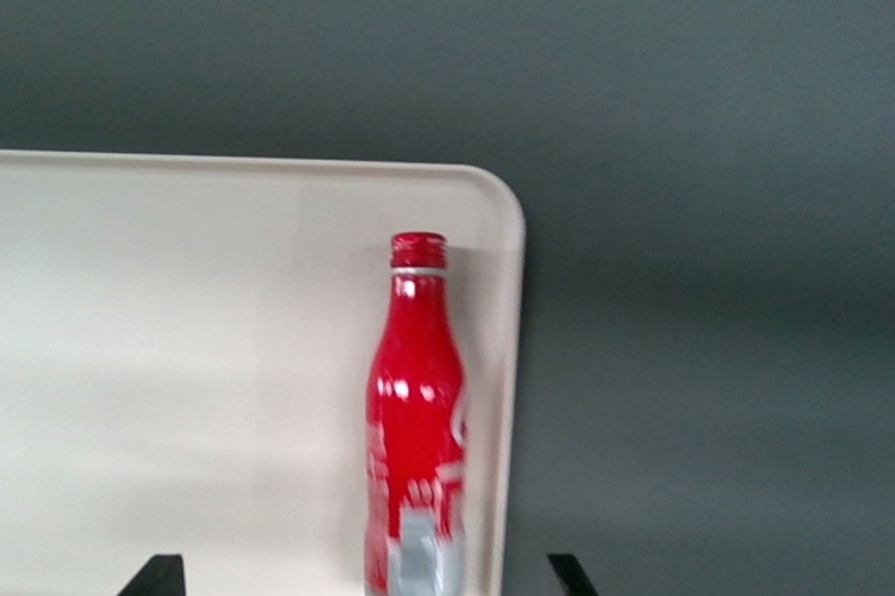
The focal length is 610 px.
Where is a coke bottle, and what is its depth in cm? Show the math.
Pixel: (418, 437)
Opposite edges: (367, 420), (465, 421)
Apparent size = sqrt((465 - 367)^2 + (421 - 420)^2) = 98 px
Actual size: about 5.1 cm
Depth = focal length * actual size / apparent size = 610 * 5.1 / 98 = 31.7 cm
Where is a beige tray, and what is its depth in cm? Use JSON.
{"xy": [120, 372], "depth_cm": 36.0}
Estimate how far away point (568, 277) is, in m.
0.344
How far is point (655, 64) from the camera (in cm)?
33.6
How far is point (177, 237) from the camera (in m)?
0.356
